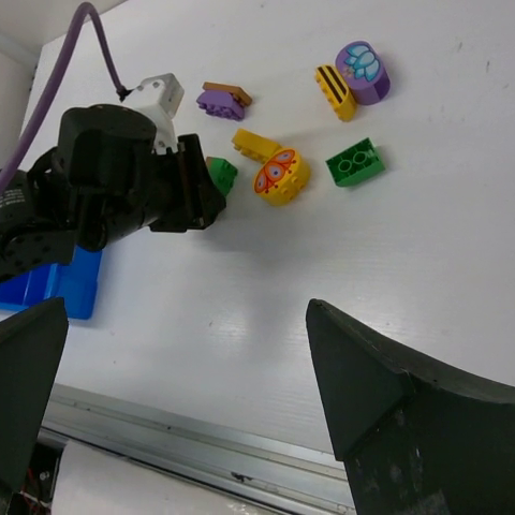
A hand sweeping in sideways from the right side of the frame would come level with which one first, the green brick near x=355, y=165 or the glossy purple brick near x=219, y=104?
the green brick
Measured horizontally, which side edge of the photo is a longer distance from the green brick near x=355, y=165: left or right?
left
